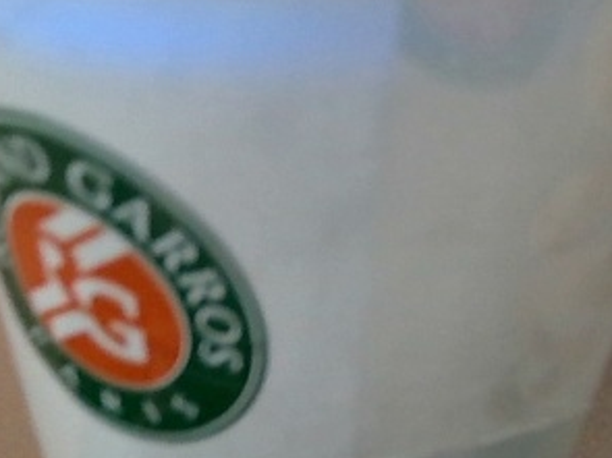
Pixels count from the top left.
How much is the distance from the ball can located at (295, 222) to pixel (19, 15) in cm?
2.5 centimeters
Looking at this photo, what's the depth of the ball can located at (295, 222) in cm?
6.2 centimeters
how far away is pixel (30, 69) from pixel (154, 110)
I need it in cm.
1.1 centimeters
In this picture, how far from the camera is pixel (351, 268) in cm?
6.4 centimeters
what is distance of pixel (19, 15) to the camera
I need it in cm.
6.0 centimeters
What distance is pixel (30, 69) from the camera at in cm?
6.2 centimeters
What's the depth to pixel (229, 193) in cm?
6.2 centimeters
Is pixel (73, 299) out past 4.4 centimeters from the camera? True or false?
True
